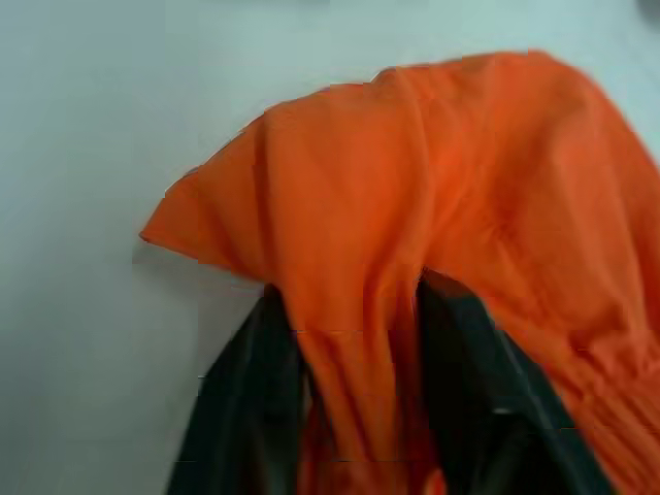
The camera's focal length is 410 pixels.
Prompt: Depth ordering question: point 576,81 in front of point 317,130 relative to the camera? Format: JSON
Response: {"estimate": false}

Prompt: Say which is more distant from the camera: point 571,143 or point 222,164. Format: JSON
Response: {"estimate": "point 571,143"}

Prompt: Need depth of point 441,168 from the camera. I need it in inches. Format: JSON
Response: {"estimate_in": 4}

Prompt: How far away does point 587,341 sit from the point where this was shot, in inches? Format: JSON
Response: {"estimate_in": 4}

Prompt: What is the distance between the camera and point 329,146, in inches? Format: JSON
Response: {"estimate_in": 3}

